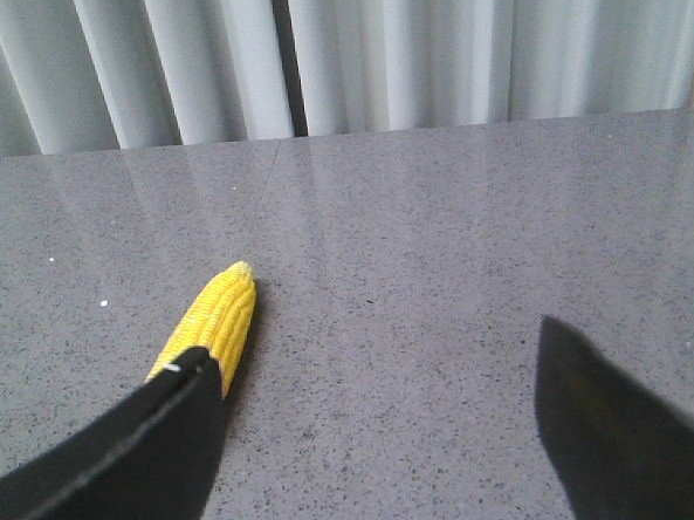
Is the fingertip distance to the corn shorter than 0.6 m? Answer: Yes
